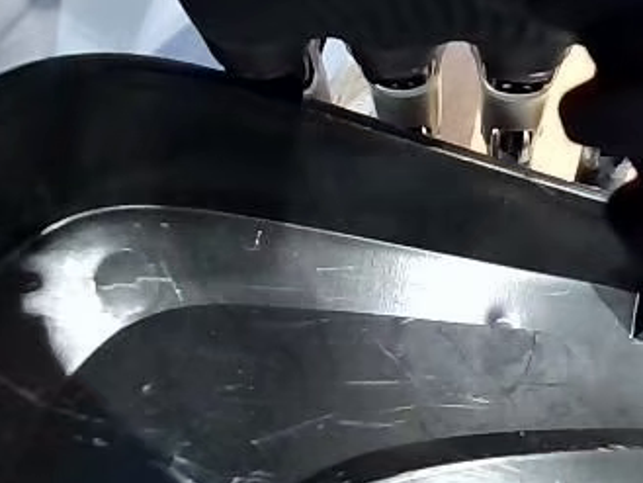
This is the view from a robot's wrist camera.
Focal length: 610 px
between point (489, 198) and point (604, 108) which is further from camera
The more distant is point (489, 198).
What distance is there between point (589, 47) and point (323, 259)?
Somewhere around 10.1 centimeters.
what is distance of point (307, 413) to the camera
Maybe 12.8 centimeters.
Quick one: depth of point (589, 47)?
The camera is 6.2 centimeters from point (589, 47).
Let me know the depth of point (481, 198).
It's about 15.3 centimeters away.
